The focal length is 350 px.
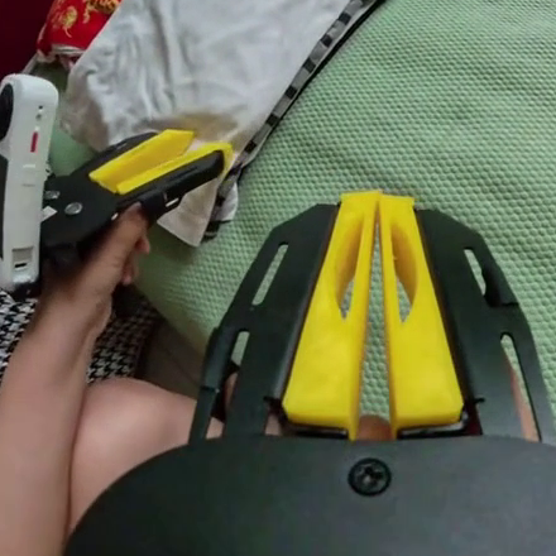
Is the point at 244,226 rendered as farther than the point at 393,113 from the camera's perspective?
Yes

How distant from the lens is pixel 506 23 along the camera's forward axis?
28.5 centimetres

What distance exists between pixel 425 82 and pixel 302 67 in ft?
0.477

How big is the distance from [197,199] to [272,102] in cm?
13.6

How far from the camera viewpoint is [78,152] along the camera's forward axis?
0.572 m

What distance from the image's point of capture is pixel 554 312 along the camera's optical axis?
238mm

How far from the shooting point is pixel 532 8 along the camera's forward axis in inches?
10.64

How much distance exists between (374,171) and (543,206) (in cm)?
17.4

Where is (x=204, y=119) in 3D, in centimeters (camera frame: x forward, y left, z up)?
(37.9, 9.2, 17.4)

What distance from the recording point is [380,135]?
0.342m

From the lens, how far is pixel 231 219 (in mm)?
422

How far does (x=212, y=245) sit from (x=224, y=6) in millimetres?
300

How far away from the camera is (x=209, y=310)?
41.6cm

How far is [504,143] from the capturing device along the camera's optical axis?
0.279 metres

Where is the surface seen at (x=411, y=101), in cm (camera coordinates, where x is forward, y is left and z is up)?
(33.4, -14.0, 19.3)

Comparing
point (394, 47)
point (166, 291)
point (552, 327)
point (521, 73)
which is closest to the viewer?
point (552, 327)

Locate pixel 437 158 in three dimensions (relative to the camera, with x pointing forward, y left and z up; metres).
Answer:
(0.309, -0.156, 0.117)

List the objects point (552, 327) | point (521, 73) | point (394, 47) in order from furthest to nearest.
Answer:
point (394, 47) > point (521, 73) > point (552, 327)

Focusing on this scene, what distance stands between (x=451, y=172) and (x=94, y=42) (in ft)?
1.774

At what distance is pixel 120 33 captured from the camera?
1.398 feet

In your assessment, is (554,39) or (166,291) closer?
(554,39)

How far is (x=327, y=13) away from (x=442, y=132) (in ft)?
0.683
